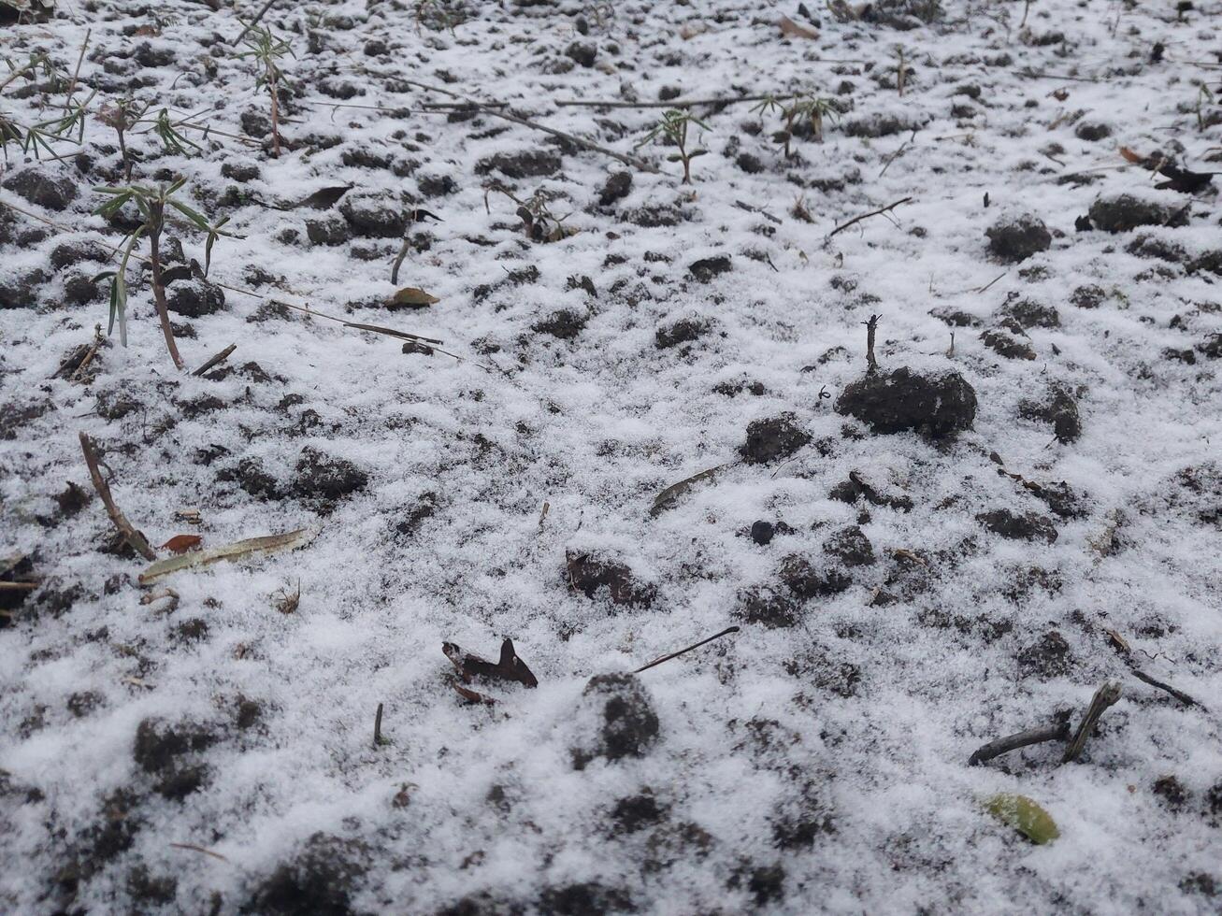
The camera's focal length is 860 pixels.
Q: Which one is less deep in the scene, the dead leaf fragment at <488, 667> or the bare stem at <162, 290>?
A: The dead leaf fragment
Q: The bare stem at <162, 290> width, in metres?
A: 0.007 m
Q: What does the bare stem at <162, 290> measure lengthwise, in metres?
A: 0.098 m
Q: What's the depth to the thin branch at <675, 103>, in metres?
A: 0.936 m
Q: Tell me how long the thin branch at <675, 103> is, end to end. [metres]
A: 0.254 m
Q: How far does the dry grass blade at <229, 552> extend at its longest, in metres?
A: 0.094 m
